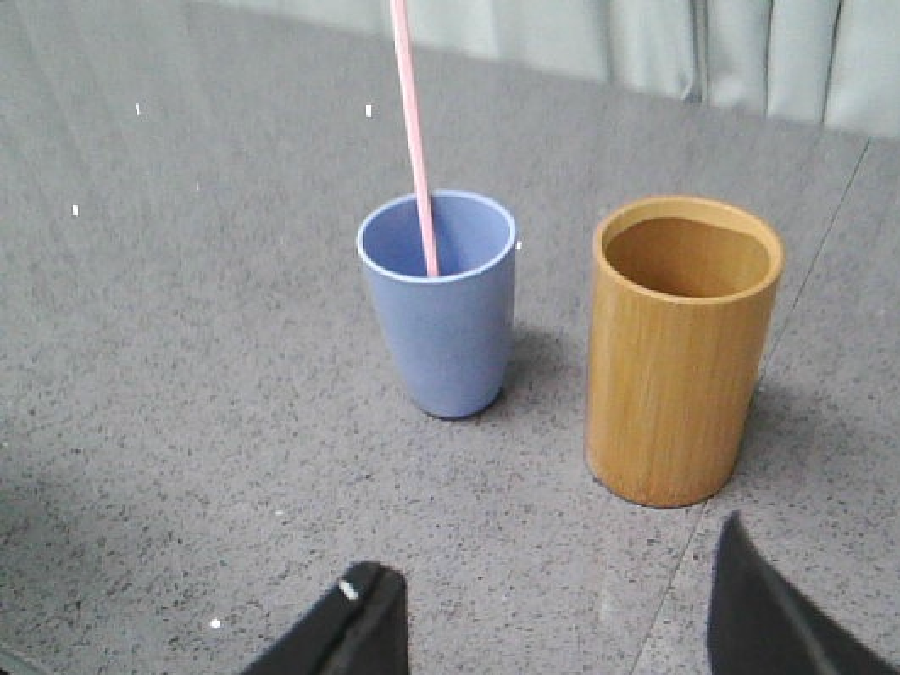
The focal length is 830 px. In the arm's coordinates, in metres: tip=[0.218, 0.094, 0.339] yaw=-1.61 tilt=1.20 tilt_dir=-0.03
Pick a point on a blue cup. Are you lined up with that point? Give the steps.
Blue cup: pixel (446, 326)
Going straight down, the gripper lands: below the image
Gap right in the image ≈ -0.054 m
Gap up in the image ≈ 0.255 m
Image right, in the arm's axes = (cos(yaw), sin(yaw)) = (cos(-1.61), sin(-1.61)) = (-0.039, -0.999)
Image up, in the arm's axes = (-sin(yaw), cos(yaw)) = (0.999, -0.039)
Move = gap right · image right + gap up · image up = -0.054 · (-0.039, -0.999) + 0.255 · (0.999, -0.039) = (0.257, 0.044) m
Goal = tip + move = (0.218, 0.094) + (0.257, 0.044) = (0.475, 0.138) m
Distance to move = √(0.257² + 0.044²) = 0.261 m
Lined up (within 0.02 m)? 0.261 ≥ 0.02, so no
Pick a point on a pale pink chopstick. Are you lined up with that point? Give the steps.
Pale pink chopstick: pixel (412, 97)
Going straight down, the gripper lands: below the image
Gap right in the image ≈ -0.067 m
Gap up in the image ≈ 0.331 m
Image right, in the arm's axes = (cos(yaw), sin(yaw)) = (cos(-1.61), sin(-1.61)) = (-0.039, -0.999)
Image up, in the arm's axes = (-sin(yaw), cos(yaw)) = (0.999, -0.039)
Move = gap right · image right + gap up · image up = -0.067 · (-0.039, -0.999) + 0.331 · (0.999, -0.039) = (0.333, 0.054) m
Goal = tip + move = (0.218, 0.094) + (0.333, 0.054) = (0.551, 0.148) m
Distance to move = √(0.333² + 0.054²) = 0.337 m
Lined up (within 0.02 m)? 0.337 ≥ 0.02, so no
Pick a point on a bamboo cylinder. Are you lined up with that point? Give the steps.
Bamboo cylinder: pixel (687, 267)
Going straight down, the gripper lands: below the image
Gap right in the image ≈ 0.062 m
Gap up in the image ≈ 0.273 m
Image right, in the arm's axes = (cos(yaw), sin(yaw)) = (cos(-1.61), sin(-1.61)) = (-0.039, -0.999)
Image up, in the arm's axes = (-sin(yaw), cos(yaw)) = (0.999, -0.039)
Move = gap right · image right + gap up · image up = 0.062 · (-0.039, -0.999) + 0.273 · (0.999, -0.039) = (0.270, -0.073) m
Goal = tip + move = (0.218, 0.094) + (0.270, -0.073) = (0.488, 0.021) m
Distance to move = √(0.270² + (-0.073)²) = 0.280 m
Lined up (within 0.02 m)? 0.280 ≥ 0.02, so no
